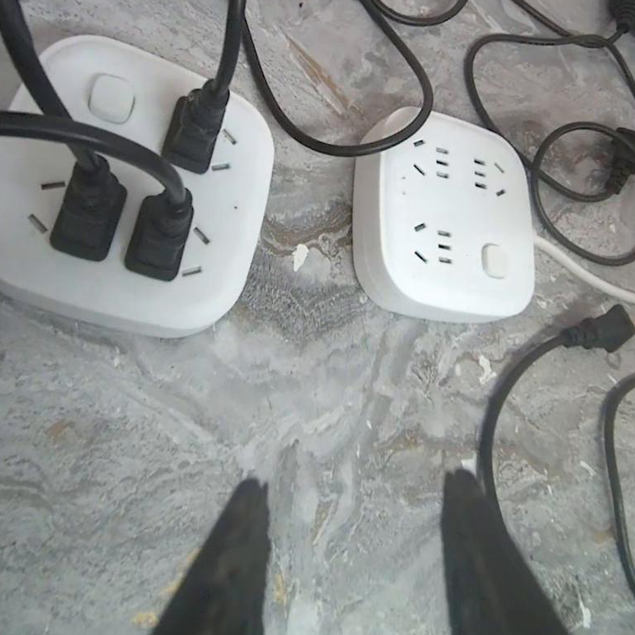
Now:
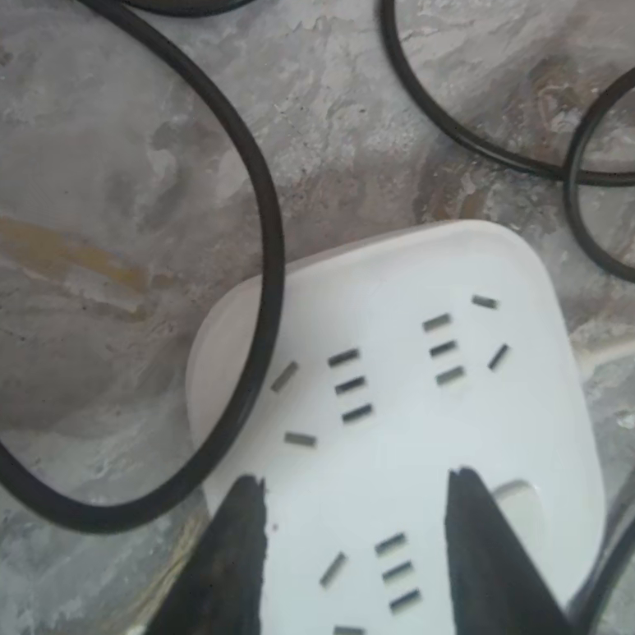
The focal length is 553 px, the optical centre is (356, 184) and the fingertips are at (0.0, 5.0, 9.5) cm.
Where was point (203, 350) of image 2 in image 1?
[384, 122]
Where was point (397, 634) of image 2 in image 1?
[439, 270]
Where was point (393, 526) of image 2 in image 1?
[447, 228]
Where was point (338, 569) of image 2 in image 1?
[421, 228]
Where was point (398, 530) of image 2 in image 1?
[448, 230]
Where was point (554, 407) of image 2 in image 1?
[519, 226]
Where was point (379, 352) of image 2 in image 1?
[455, 158]
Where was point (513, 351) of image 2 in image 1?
[506, 194]
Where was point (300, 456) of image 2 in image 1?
[417, 175]
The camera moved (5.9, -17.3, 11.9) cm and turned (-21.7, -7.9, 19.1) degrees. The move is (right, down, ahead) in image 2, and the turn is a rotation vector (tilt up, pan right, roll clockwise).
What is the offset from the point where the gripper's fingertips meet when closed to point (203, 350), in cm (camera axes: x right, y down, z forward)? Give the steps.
In image 1: (384, 122)
Lens distortion: small
Without the rotation = (384, 122) rotated by (21.7, 7.9, -19.1) degrees = (406, -131)
Shift in y = -131 - 350 = -481 px
Pixels from centre = -131 - 184 = -315 px
Depth = (focal length * move down - pixels from centre * move ahead) / shift = (553 * (-17.3) - (-315) * 11.9) / (-481) = (-9566.9 - (-3748.5)) / (-481) = -5818.4 / (-481) = 12.1 cm
Right of the camera ≈ -3.3 cm
Down from the camera ≈ 3.4 cm
From the fingertips = (right, down, depth) - fingertips = (-3.3, 3.4, 12.1) - (0.0, 5.0, 9.5) = (-3.3, -1.6, 2.6) cm
Between the fingers? no
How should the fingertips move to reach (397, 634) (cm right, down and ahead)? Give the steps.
In image 1: (439, 270)
Lens distortion: small
Without the rotation = (439, 270) rotated by (21.7, 7.9, -19.1) degrees = (511, 13)
Shift in y = 13 - 634 = -621 px
Pixels from centre = 13 - 184 = -171 px
Depth = (focal length * move down - pixels from centre * move ahead) / shift = (553 * (-17.3) - (-171) * 11.9) / (-621) = (-9566.9 - (-2034.9)) / (-621) = -7532 / (-621) = 12.1 cm
Right of the camera ≈ 0.9 cm
Down from the camera ≈ 9.2 cm
From the fingertips = (right, down, depth) - fingertips = (0.9, 9.2, 12.1) - (0.0, 5.0, 9.5) = (0.9, 4.2, 2.6) cm
Between the fingers? no
